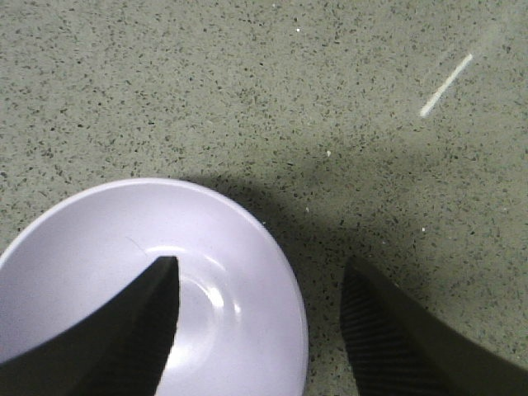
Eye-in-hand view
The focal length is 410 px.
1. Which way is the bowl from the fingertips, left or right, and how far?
Approximately 1.0 centimetres to the left.
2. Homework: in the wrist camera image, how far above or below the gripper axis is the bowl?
You need 7.2 centimetres down.
